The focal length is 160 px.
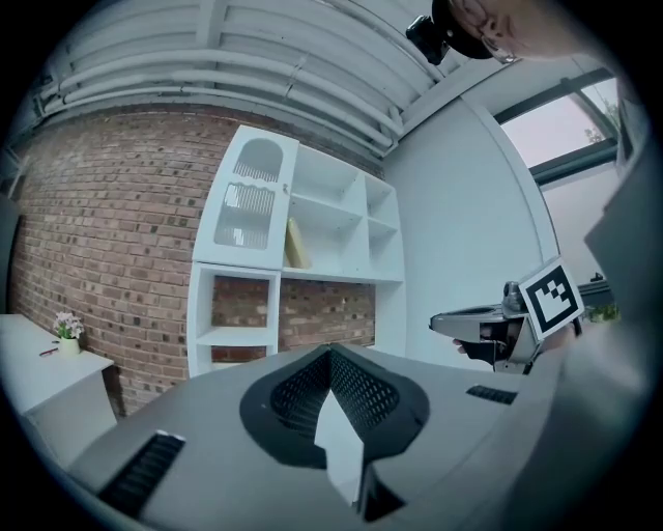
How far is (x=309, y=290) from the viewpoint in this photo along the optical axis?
3.011 feet

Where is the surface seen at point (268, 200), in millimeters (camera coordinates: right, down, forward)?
(-243, -251, 550)

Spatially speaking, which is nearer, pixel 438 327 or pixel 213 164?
pixel 438 327

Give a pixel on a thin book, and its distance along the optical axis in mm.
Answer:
[296, 245], 620 mm

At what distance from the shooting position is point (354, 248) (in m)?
0.832

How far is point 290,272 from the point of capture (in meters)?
0.579

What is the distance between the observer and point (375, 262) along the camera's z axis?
3.445ft

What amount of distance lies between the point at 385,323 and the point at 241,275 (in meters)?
0.882

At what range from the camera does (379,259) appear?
40.27 inches

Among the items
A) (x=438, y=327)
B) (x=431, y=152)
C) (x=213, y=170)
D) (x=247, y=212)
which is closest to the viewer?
(x=438, y=327)

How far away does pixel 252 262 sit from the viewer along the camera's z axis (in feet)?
1.609

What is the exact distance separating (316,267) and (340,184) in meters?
0.566

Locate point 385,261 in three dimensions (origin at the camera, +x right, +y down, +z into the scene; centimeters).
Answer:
(34.8, -2.8, 98.1)

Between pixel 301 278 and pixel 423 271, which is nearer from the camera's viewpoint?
pixel 301 278

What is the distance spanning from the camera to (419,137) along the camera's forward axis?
1.096 meters

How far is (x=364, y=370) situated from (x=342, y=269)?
84.7 cm

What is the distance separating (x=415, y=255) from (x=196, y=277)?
1.285m

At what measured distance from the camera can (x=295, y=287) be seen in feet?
2.889
